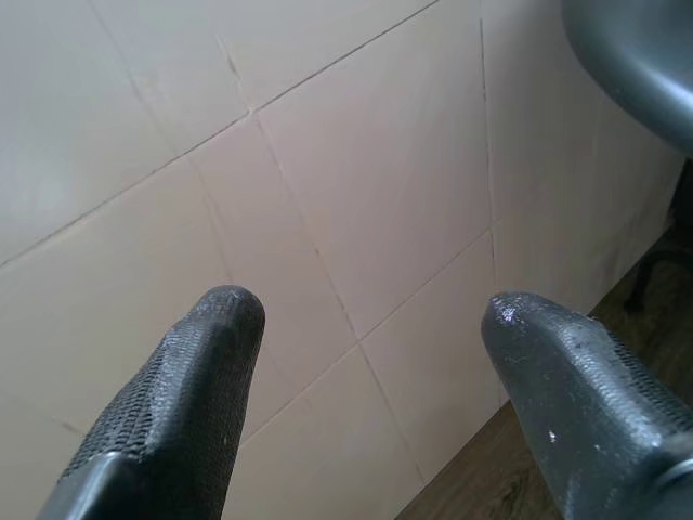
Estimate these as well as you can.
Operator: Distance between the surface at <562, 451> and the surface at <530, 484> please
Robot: 0.790 m
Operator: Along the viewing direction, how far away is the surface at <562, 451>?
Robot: 0.071 m
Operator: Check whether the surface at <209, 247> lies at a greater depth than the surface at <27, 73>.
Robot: yes
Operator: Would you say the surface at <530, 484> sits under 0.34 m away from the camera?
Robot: no
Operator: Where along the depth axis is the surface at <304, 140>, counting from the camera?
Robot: 0.291 m
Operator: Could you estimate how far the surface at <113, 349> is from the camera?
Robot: 0.274 m
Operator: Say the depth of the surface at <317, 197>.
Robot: 0.321 m
